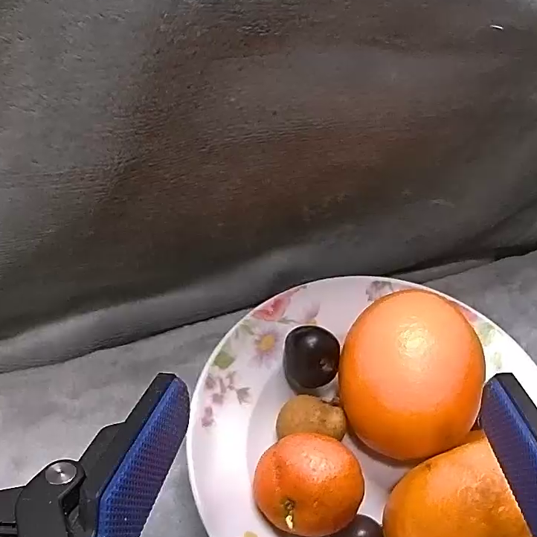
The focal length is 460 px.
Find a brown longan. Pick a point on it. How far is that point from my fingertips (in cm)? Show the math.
Where the fingertips would meet: pixel (334, 376), depth ~ 13.1 cm
Brown longan: pixel (308, 418), depth ~ 17.8 cm
Forward = object depth - fingertip depth = 17.8 - 13.1 = 4.7 cm
Right of the fingertips ~ -1.1 cm
Down from the fingertips ~ 3.1 cm
Total distance = sqrt(forward**2 + right**2 + down**2) = sqrt(4.7**2 + (-1.1)**2 + 3.1**2) = 5.7 cm
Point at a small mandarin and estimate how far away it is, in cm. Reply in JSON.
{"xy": [308, 483], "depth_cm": 14.4}
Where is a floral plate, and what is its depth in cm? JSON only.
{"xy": [225, 432], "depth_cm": 16.9}
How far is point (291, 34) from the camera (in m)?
0.143
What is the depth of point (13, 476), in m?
0.142
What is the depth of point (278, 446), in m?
0.157
